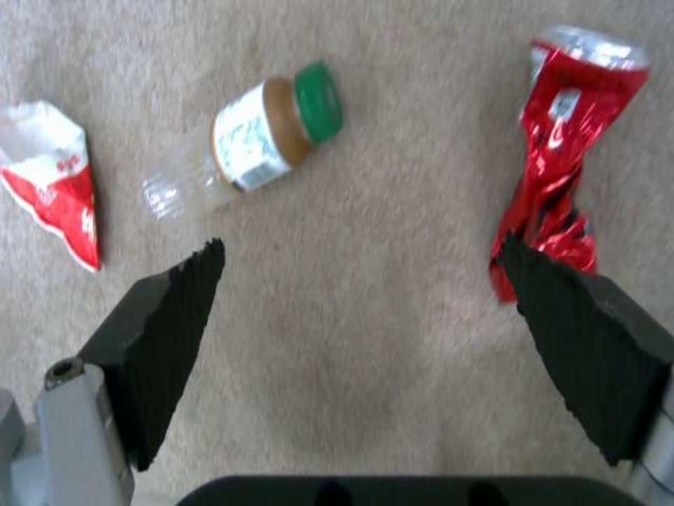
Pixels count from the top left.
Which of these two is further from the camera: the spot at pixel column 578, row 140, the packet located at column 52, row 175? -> packet located at column 52, row 175
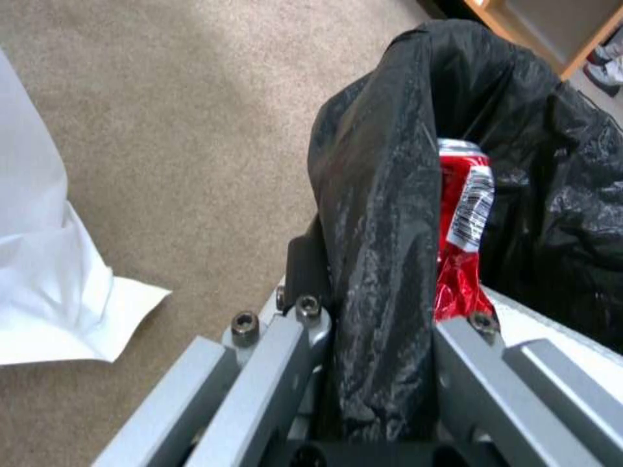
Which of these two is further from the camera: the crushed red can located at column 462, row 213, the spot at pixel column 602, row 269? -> spot at pixel column 602, row 269
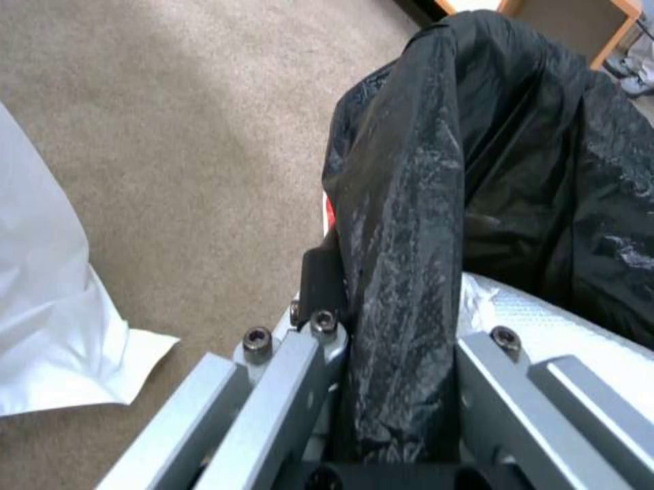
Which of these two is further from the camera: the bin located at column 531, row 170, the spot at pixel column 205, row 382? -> bin located at column 531, row 170
